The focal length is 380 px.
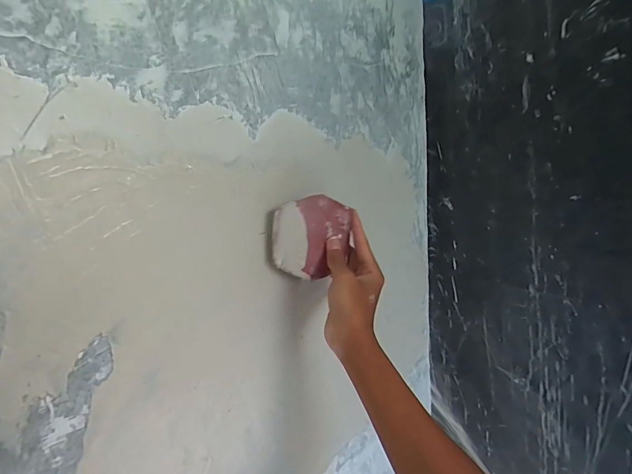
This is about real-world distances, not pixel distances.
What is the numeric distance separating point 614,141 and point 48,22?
634mm

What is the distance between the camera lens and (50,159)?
0.289 meters

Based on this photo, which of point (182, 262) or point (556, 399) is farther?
point (556, 399)

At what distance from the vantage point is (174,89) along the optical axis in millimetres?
353

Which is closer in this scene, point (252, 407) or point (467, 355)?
point (252, 407)

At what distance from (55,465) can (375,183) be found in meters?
0.507

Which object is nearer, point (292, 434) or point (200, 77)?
point (200, 77)

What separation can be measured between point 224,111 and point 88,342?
252 mm

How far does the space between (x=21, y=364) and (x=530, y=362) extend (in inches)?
32.52

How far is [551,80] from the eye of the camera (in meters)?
0.563

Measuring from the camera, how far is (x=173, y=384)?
1.225 feet

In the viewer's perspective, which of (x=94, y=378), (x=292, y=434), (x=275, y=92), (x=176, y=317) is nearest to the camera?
(x=94, y=378)

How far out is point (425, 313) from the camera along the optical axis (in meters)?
0.726

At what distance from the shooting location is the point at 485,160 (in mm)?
666

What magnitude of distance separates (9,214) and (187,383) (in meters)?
0.219

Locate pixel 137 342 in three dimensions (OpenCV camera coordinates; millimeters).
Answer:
(-163, 96, 345)

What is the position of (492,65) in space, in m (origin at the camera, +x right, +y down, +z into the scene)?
(0.281, -0.274, 0.604)

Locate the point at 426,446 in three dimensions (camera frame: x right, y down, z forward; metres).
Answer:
(0.104, 0.198, 0.357)

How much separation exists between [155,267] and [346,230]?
0.217m

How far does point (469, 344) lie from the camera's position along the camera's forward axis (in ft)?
2.761

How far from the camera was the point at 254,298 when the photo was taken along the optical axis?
433 mm

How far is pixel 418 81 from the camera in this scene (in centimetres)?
65.2

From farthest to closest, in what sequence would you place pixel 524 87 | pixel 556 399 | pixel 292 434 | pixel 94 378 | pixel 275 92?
1. pixel 556 399
2. pixel 524 87
3. pixel 292 434
4. pixel 275 92
5. pixel 94 378
